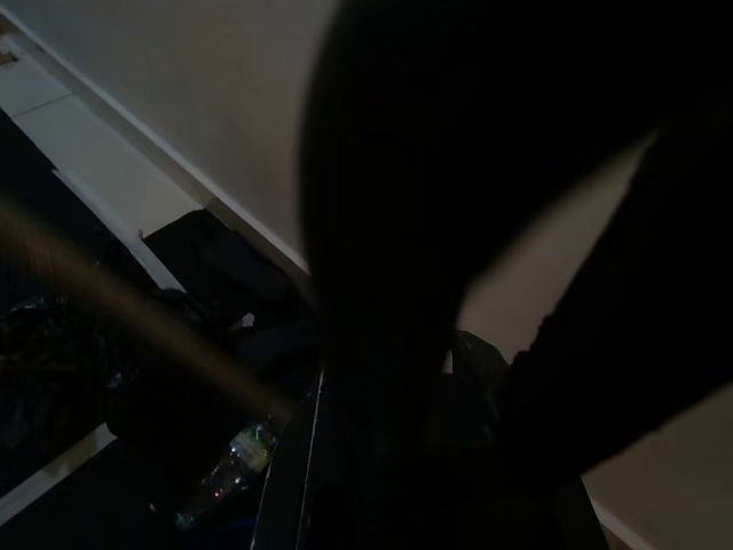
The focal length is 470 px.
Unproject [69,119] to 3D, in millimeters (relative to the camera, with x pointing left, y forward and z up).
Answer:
(704, 1087, 354)

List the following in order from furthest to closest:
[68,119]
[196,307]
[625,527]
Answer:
1. [68,119]
2. [196,307]
3. [625,527]

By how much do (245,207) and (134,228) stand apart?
0.258m

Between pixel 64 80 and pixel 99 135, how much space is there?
21.4 cm

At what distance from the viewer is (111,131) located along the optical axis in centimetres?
107.2

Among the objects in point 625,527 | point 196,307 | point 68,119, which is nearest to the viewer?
point 625,527

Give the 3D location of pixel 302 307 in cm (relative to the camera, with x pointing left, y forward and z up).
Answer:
(11.4, 83.4, -7.0)

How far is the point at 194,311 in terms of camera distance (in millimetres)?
739

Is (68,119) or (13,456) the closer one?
(13,456)

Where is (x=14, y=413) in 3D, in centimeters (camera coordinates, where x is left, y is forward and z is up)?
(50.0, 65.1, -20.5)

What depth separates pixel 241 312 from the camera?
0.823 meters

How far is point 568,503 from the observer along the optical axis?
0.198 ft

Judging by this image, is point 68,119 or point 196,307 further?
point 68,119

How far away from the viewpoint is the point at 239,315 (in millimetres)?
820

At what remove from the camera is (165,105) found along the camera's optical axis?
820 millimetres

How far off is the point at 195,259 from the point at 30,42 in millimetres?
814

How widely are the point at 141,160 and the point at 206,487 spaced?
0.726m

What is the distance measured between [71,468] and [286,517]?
752 mm

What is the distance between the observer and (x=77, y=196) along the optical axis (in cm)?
95.3

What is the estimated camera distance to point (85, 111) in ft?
3.624

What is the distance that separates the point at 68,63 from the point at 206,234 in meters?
0.571

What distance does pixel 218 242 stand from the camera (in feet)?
2.899

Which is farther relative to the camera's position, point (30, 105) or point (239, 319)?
point (30, 105)
